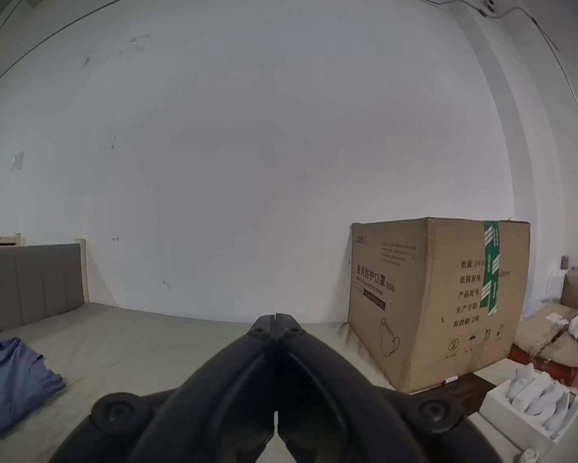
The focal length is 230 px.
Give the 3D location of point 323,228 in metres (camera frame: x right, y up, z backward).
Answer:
(0.156, 0.011, -1.035)

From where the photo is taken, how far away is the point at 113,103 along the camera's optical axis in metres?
1.000

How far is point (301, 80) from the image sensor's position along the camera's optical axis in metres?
1.037

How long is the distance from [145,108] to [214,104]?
17.33 inches

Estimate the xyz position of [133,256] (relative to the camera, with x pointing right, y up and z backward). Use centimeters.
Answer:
(-79.4, -13.4, -99.3)

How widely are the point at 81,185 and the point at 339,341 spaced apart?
161.9 cm

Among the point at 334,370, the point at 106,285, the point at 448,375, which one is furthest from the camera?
the point at 106,285

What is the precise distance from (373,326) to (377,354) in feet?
0.327

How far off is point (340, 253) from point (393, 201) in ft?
1.193

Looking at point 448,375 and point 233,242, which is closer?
point 448,375

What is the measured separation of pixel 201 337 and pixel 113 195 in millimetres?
892

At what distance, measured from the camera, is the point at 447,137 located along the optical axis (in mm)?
1046

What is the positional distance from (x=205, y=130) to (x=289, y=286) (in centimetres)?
86.1

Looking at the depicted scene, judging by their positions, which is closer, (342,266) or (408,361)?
(408,361)

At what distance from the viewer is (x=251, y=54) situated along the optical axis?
3.383ft

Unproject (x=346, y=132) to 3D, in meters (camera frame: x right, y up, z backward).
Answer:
(0.289, 0.483, -1.040)

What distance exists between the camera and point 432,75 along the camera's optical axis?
1046 mm

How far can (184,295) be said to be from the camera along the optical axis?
3.271ft

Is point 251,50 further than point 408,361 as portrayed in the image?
Yes

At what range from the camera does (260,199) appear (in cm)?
102.7

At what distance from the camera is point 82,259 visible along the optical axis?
967 millimetres

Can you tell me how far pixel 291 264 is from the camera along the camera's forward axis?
102.5cm

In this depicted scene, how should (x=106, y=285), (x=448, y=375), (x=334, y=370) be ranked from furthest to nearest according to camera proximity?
(x=106, y=285)
(x=448, y=375)
(x=334, y=370)
